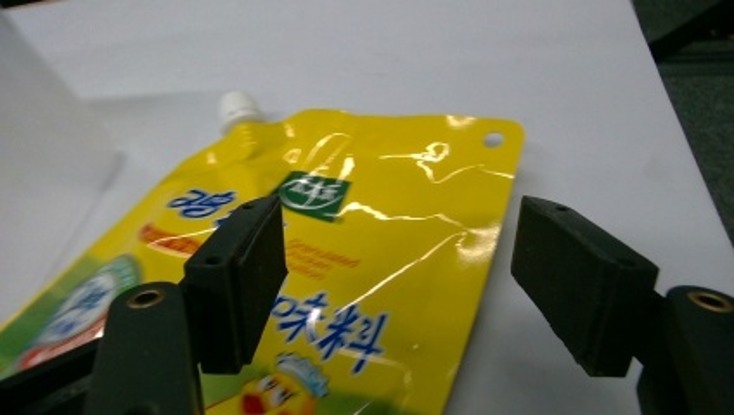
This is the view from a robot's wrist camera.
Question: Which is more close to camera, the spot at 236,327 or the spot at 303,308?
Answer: Of the spot at 236,327 and the spot at 303,308, the camera is closer to the spot at 236,327.

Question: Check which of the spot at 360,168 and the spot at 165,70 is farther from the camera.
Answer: Given the spot at 360,168 and the spot at 165,70, the farther one from the lens is the spot at 165,70.

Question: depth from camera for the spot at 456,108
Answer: Looking through the camera, the spot at 456,108 is about 17.8 cm away.

